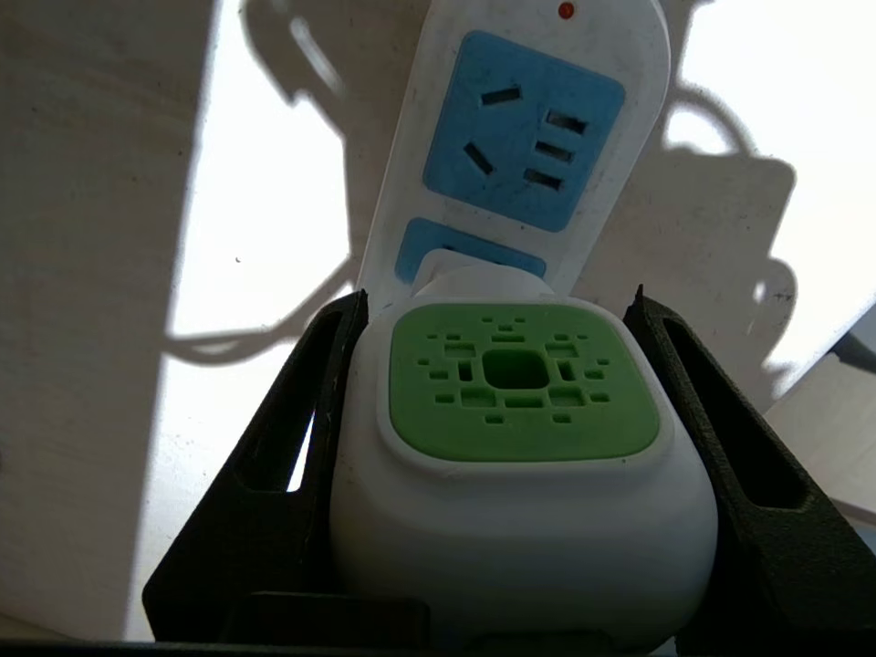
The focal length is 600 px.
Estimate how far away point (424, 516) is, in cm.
6.9
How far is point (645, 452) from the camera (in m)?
0.073
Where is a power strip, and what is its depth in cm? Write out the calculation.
Position in the image: (520, 136)
Edges: (398, 127), (623, 185)
Apparent size = sqrt((623 - 398)^2 + (185 - 127)^2) = 232 px
Actual size: about 5.4 cm
Depth = focal length * actual size / apparent size = 600 * 5.4 / 232 = 14.0 cm
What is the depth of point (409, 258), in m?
0.154
